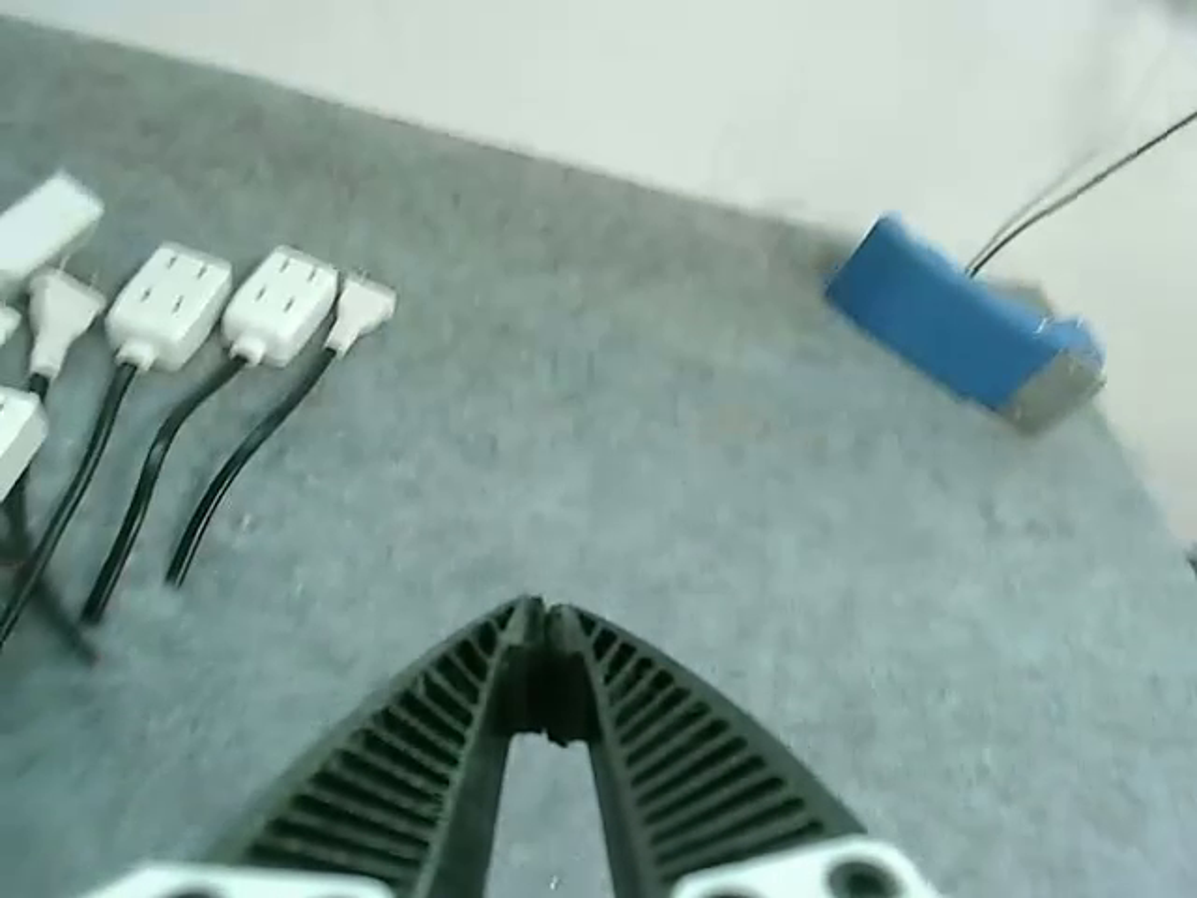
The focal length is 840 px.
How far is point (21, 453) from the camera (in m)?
0.271
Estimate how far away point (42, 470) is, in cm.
28.0
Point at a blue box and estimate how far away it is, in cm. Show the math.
Pixel: (960, 333)
Opposite edges: (845, 260), (1089, 398)
Span in pixels = √((1089 − 845)² + (398 − 260)²) = 280 px
Actual span ≈ 15.6 cm
Distance from the camera = focal length × actual span ÷ span in pixels = 840 × 15.6 ÷ 280 = 46.8 cm
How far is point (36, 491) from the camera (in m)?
0.276
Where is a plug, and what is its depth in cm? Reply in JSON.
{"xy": [360, 298], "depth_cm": 36.7}
